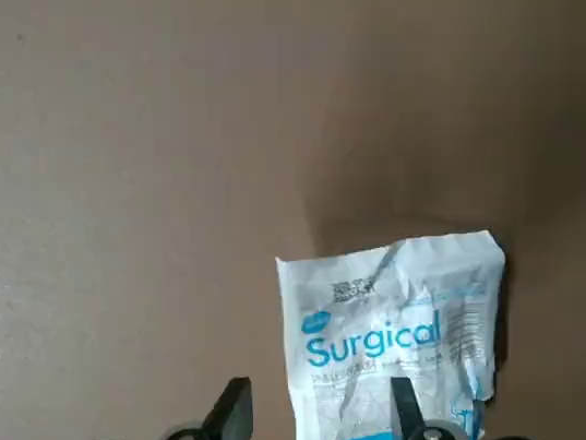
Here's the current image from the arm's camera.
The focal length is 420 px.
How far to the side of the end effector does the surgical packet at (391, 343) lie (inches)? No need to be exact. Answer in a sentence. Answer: The off-center distance of the surgical packet at (391, 343) from the gripper centerline is 1 inch right.
